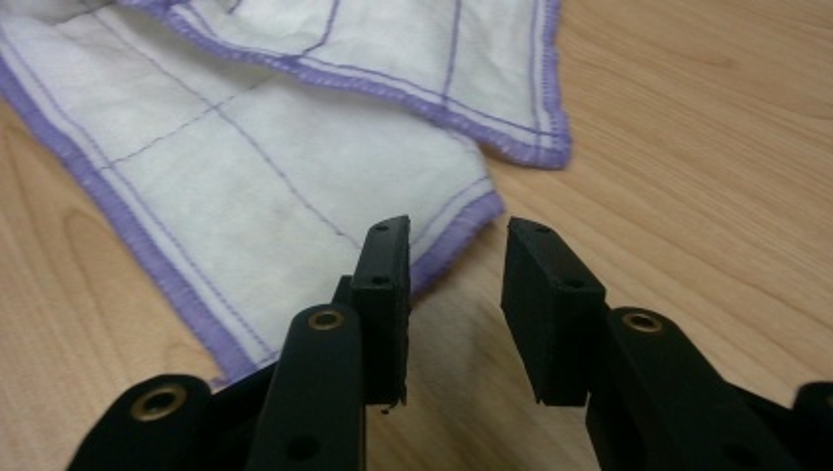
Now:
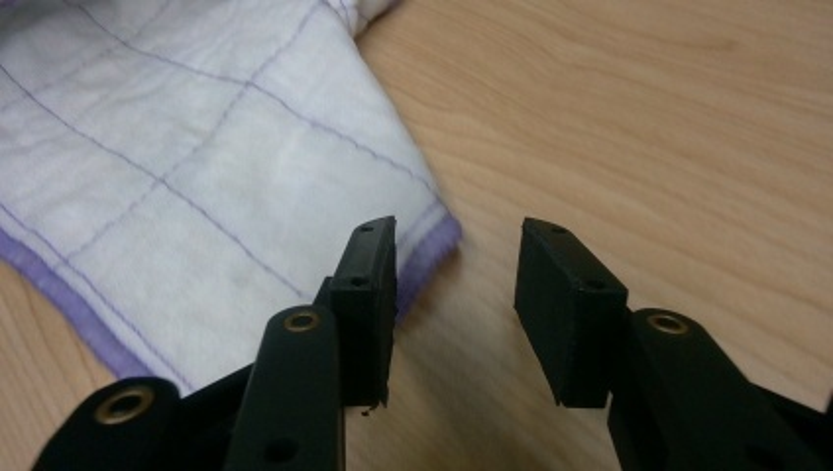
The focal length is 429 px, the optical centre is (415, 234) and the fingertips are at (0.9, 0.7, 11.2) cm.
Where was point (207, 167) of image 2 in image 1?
[263, 103]
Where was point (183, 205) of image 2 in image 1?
[235, 133]
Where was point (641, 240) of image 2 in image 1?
[635, 228]
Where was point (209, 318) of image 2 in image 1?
[248, 242]
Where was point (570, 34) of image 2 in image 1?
[585, 33]
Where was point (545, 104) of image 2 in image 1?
[557, 95]
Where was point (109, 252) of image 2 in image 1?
[155, 164]
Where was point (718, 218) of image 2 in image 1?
[704, 216]
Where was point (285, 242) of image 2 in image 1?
[332, 185]
